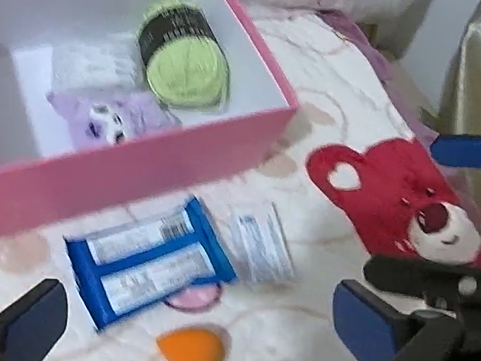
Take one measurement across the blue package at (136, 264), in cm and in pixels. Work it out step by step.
True size ≈ 13.1 cm
Endpoints: (77, 286), (217, 235)
Size in pixels = √((217 - 77)² + (286 - 235)²) = 149 px
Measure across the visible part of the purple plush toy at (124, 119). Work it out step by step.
True size ≈ 10.7 cm
Endpoints: (67, 121), (175, 118)
Size in pixels = √((175 - 67)² + (121 - 118)²) = 108 px
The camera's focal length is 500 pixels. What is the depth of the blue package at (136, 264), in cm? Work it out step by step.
Distance from the camera = focal length · true size / size in pixels = 500 · 13.1 / 149 = 44.0 cm
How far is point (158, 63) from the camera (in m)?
0.480
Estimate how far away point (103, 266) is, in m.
0.408
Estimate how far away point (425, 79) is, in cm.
106.0
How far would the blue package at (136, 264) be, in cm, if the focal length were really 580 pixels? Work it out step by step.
Distance from the camera = focal length · true size / size in pixels = 580 · 13.1 / 149 = 51.0 cm
